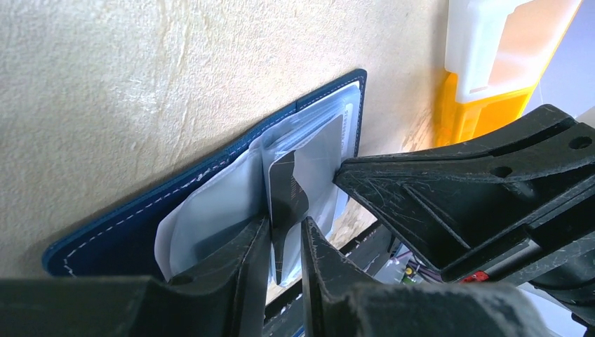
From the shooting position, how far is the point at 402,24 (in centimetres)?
18.9

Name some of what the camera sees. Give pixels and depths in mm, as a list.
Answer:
- dark card (286,196): 140 mm
- open navy-blue folding card holder (106,235): 88 mm

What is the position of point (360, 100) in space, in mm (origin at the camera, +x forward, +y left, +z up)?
(179, -35, 42)

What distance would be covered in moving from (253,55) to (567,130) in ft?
0.495

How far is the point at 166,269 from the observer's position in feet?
0.355

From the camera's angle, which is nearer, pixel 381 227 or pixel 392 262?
pixel 381 227

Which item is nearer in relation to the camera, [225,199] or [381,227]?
[225,199]

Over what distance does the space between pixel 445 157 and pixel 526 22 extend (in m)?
0.238

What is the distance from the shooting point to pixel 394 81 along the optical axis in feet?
0.721

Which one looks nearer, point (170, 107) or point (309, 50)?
point (170, 107)

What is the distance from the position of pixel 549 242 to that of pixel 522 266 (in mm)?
17

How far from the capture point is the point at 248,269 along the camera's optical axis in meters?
0.081

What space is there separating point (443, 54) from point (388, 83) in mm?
115

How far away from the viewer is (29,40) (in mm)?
59

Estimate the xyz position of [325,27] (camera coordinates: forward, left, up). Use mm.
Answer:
(130, -10, 62)

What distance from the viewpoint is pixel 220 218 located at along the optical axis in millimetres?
123

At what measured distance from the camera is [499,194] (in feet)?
0.505

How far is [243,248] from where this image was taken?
9.8 cm
